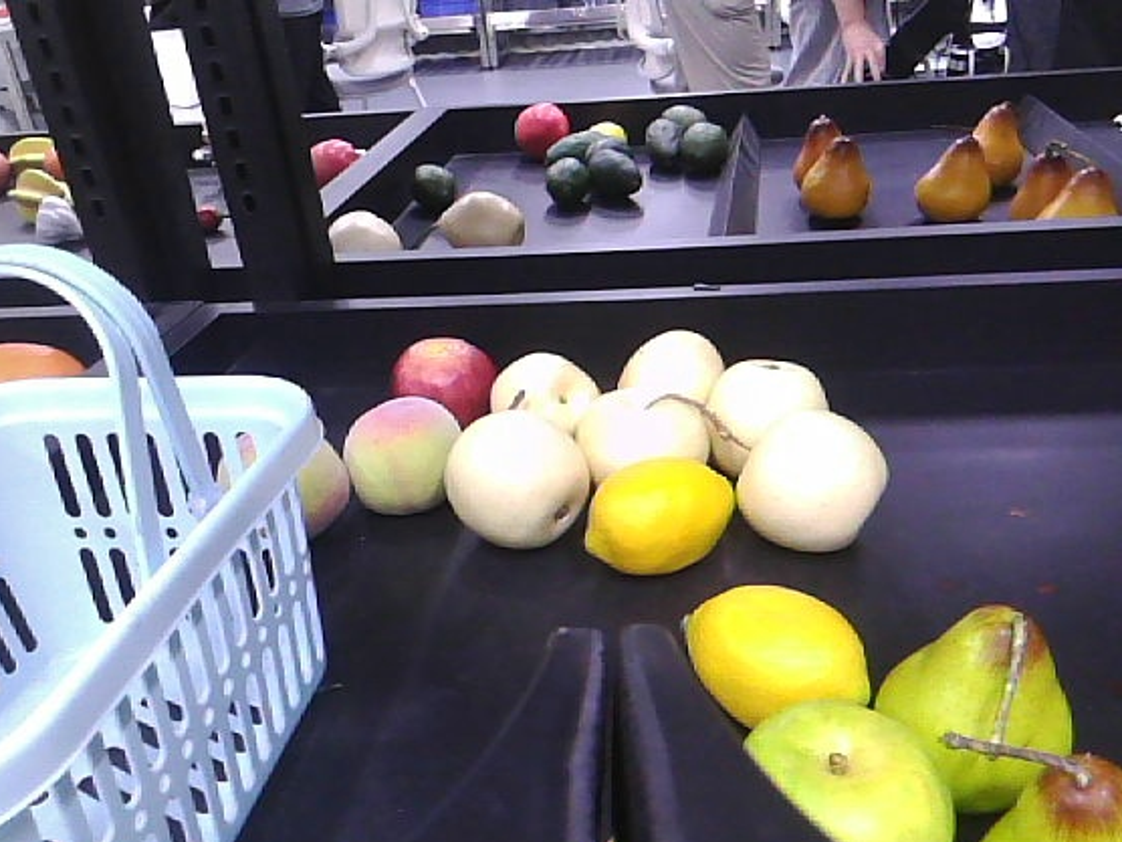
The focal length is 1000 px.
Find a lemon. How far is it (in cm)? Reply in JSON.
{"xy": [662, 509], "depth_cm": 54.8}
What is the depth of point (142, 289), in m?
0.870
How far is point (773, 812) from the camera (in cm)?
7.9
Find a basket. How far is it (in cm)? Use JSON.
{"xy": [144, 651], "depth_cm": 32.2}
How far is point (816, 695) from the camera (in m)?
0.425
